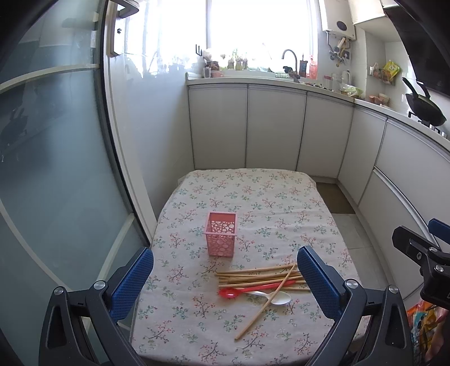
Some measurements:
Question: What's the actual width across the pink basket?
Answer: Approximately 7.5 centimeters.

